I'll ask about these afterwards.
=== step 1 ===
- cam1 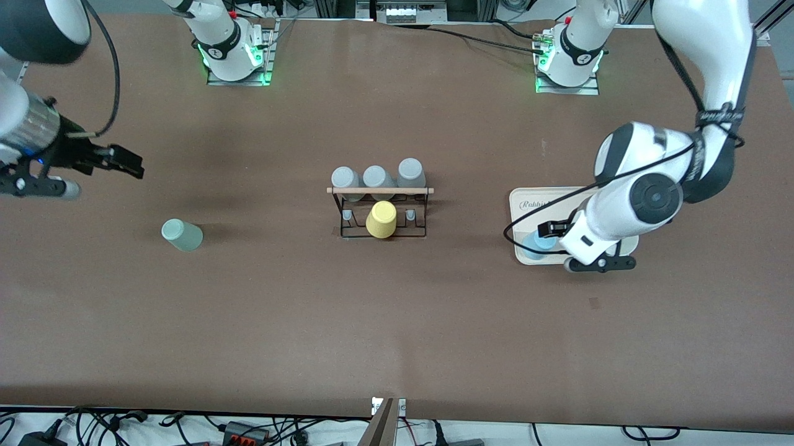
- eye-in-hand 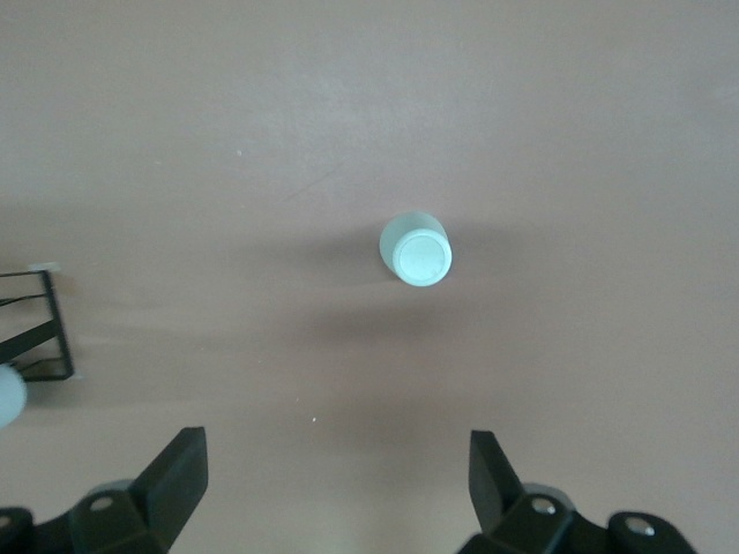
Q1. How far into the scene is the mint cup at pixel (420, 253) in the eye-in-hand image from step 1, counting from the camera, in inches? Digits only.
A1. 16.7

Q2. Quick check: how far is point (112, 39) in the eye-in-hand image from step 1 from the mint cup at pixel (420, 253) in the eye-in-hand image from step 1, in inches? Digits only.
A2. 14.9

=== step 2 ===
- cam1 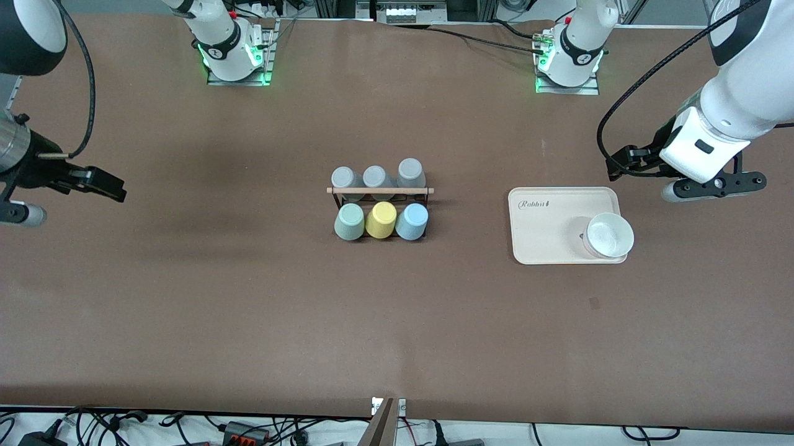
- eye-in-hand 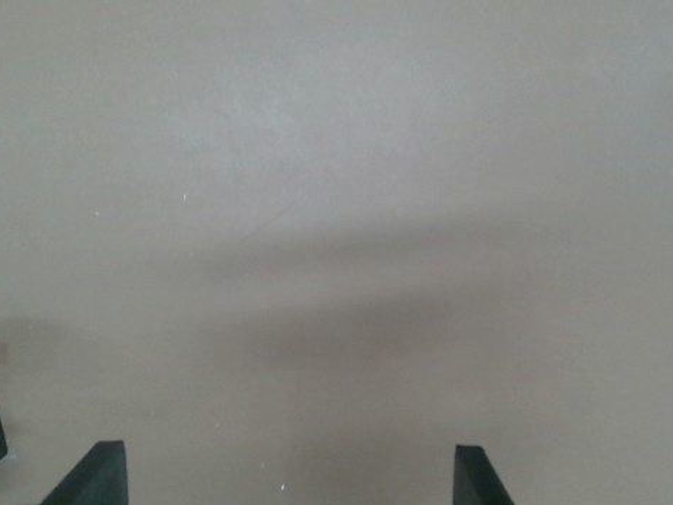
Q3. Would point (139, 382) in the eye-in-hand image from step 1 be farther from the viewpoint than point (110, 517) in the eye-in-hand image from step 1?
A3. Yes

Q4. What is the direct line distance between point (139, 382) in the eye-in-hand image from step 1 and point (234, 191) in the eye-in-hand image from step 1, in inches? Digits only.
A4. 10.4

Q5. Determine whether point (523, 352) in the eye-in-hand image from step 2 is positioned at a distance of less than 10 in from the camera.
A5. No

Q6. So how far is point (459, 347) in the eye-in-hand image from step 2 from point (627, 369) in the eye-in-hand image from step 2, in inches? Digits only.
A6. 7.3

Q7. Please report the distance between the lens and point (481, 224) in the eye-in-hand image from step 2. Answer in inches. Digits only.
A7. 22.1

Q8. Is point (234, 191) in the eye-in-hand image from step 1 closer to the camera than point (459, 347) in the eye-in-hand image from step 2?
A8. Yes

